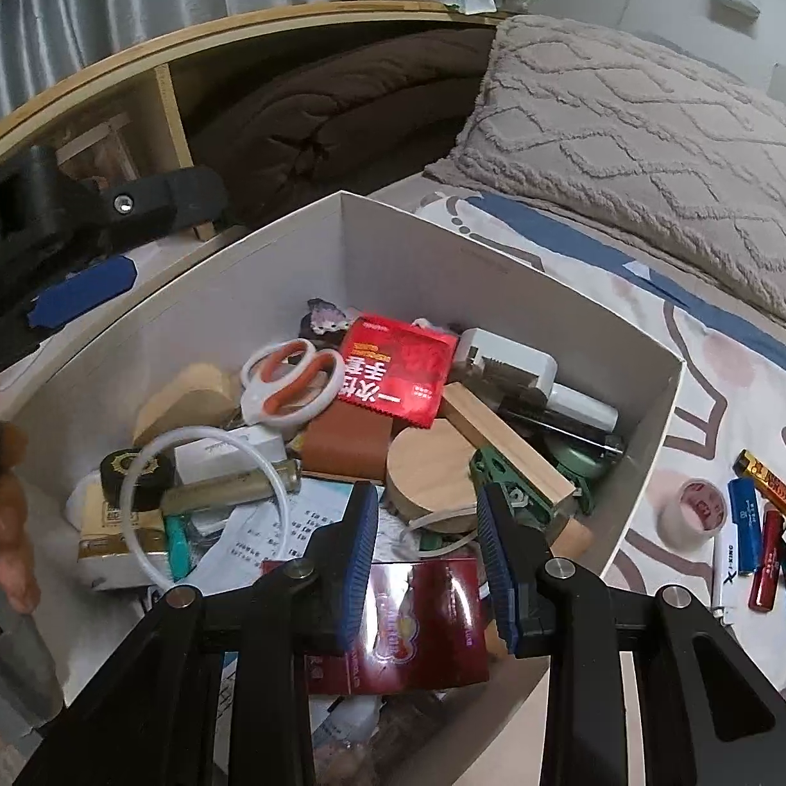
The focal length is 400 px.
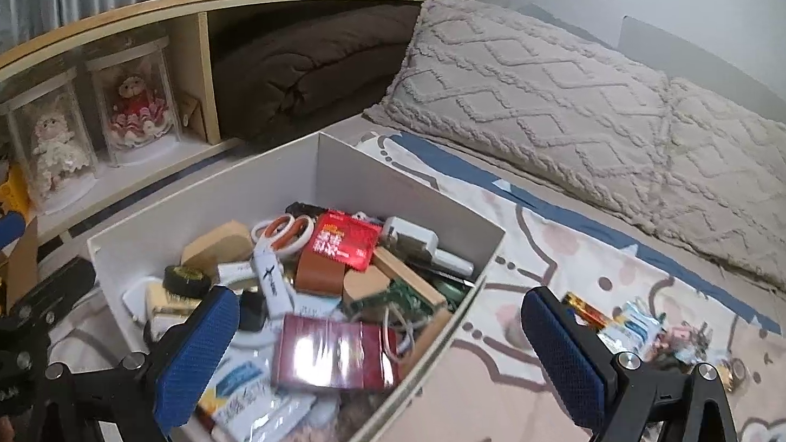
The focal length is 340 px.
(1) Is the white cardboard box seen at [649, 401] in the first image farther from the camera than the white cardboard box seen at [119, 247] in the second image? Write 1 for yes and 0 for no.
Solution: 0
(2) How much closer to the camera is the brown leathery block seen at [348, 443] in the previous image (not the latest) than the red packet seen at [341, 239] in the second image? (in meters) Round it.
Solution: 0.13 metres
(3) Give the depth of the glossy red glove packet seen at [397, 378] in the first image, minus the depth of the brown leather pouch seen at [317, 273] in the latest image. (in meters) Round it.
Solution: -0.08 metres
